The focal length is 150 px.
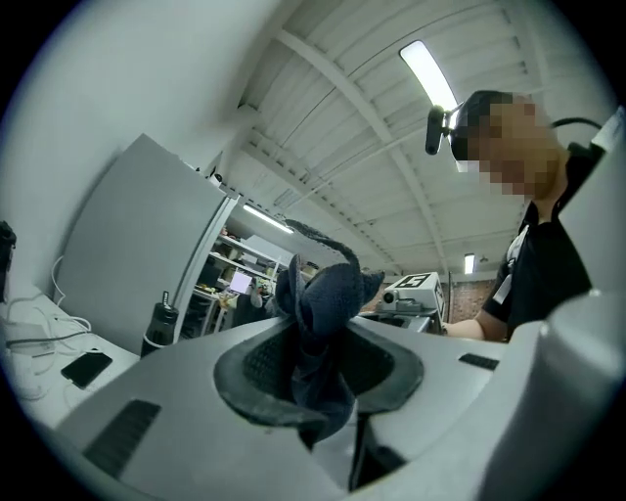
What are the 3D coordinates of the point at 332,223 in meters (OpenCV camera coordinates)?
(0.421, -0.475, 3.274)

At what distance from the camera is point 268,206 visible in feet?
11.073

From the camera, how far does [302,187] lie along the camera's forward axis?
92.57 inches

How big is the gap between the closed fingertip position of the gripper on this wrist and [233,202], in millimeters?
697

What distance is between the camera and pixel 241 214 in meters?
3.444

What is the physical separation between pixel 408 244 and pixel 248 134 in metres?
3.720

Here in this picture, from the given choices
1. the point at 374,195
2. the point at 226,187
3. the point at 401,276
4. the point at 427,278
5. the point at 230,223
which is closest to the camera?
the point at 427,278

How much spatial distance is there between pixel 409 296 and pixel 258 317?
1.724m

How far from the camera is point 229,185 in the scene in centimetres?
294.5

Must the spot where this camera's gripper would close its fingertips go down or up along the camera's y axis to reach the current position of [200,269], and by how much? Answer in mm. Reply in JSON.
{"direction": "down", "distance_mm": 48}

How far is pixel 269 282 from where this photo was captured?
167.5 centimetres

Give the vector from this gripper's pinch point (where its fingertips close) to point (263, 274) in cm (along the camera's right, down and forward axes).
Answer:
(-110.7, 60.6, 303.3)

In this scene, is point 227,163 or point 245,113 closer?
point 245,113

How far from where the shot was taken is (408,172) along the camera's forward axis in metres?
1.433

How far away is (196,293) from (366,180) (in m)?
3.147

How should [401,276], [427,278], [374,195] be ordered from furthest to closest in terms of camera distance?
[401,276] > [374,195] > [427,278]

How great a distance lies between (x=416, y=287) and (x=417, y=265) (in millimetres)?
4795

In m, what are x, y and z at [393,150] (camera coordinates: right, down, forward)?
(0.833, -0.981, 1.268)

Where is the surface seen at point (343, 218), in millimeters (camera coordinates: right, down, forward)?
(612, -523, 2903)

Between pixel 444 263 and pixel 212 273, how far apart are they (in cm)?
511.4

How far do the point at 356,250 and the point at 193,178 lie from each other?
4072 millimetres

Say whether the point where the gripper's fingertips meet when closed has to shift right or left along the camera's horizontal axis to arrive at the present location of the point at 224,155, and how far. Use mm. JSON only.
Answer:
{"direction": "left", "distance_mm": 953}

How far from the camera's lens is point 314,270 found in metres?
4.029

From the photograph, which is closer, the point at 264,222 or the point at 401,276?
the point at 264,222

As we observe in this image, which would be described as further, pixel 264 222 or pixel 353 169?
pixel 264 222

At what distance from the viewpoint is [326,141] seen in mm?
1620

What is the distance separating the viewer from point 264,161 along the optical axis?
1.959 m
